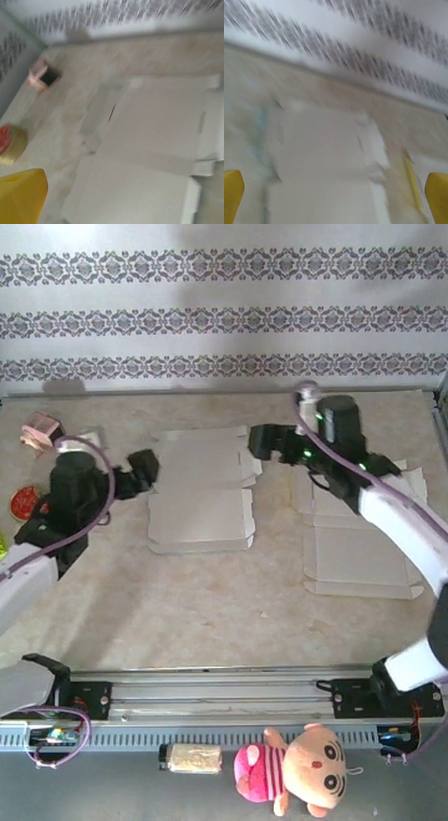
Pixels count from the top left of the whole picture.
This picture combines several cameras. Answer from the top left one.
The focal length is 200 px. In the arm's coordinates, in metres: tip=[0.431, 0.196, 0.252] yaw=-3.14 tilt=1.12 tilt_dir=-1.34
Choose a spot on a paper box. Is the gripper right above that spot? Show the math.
Paper box: at (159, 125)
Where the gripper would land: (219, 221)
Gap right in the image: about -0.076 m
Gap up in the image: about 0.158 m
Image right, in the arm's axes = (cos(yaw), sin(yaw)) = (cos(-3.14), sin(-3.14)) = (-1.000, -0.002)
Image up, in the arm's axes = (-sin(yaw), cos(yaw)) = (0.002, -1.000)
Move = gap right * image right + gap up * image up = -0.076 * (-1.000, -0.002) + 0.158 * (0.002, -1.000) = (0.076, -0.158) m
Target = tip + move = (0.431, 0.196) + (0.076, -0.158) = (0.507, 0.038) m
Distance to move = sqrt(0.076^2 + (-0.158)^2) = 0.175 m
Lined up (within 0.02 m)? 0.175 >= 0.02, so no
